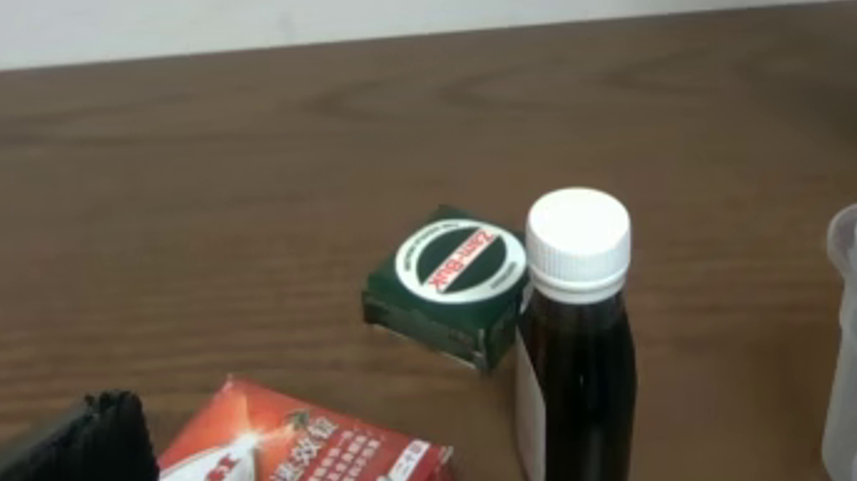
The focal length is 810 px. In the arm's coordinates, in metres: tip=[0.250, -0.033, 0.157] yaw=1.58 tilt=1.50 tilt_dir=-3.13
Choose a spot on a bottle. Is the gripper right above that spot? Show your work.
Bottle: at (571, 337)
Spot straight below the gripper: below the image
Error right in the image ≈ 0.017 m
Error up in the image ≈ 0.109 m
Image right, in the arm's axes = (cos(yaw), sin(yaw)) = (cos(1.58), sin(1.58)) = (-0.009, 1.000)
Image up, in the arm's axes = (-sin(yaw), cos(yaw)) = (-1.000, -0.009)
Move = error right × image right + error up × image up = 0.017 × (-0.009, 1.000) + 0.109 × (-1.000, -0.009) = (-0.109, 0.016) m
Goal = tip + move = (0.250, -0.033) + (-0.109, 0.016) = (0.141, -0.017) m
Distance to move = √((-0.109)² + 0.016²) = 0.110 m
Lined up (within 0.02 m)? 0.110 ≥ 0.02, so no
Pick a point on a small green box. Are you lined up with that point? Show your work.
Small green box: at (444, 290)
Spot straight below the gripper: below the image
Error right in the image ≈ -0.029 m
Error up in the image ≈ 0.192 m
Image right, in the arm's axes = (cos(yaw), sin(yaw)) = (cos(1.58), sin(1.58)) = (-0.009, 1.000)
Image up, in the arm's axes = (-sin(yaw), cos(yaw)) = (-1.000, -0.009)
Move = error right × image right + error up × image up = -0.029 × (-0.009, 1.000) + 0.192 × (-1.000, -0.009) = (-0.192, -0.031) m
Goal = tip + move = (0.250, -0.033) + (-0.192, -0.031) = (0.058, -0.064) m
Distance to move = √((-0.192)² + (-0.031)²) = 0.194 m
Lined up (within 0.02 m)? 0.194 ≥ 0.02, so no
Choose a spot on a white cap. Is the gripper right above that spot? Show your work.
White cap: at (576, 230)
Spot straight below the gripper: below the image
Error right in the image ≈ 0.018 m
Error up in the image ≈ 0.118 m
Image right, in the arm's axes = (cos(yaw), sin(yaw)) = (cos(1.58), sin(1.58)) = (-0.009, 1.000)
Image up, in the arm's axes = (-sin(yaw), cos(yaw)) = (-1.000, -0.009)
Move = error right × image right + error up × image up = 0.018 × (-0.009, 1.000) + 0.118 × (-1.000, -0.009) = (-0.118, 0.017) m
Goal = tip + move = (0.250, -0.033) + (-0.118, 0.017) = (0.132, -0.016) m
Distance to move = √((-0.118)² + 0.017²) = 0.119 m
Lined up (within 0.02 m)? 0.119 ≥ 0.02, so no
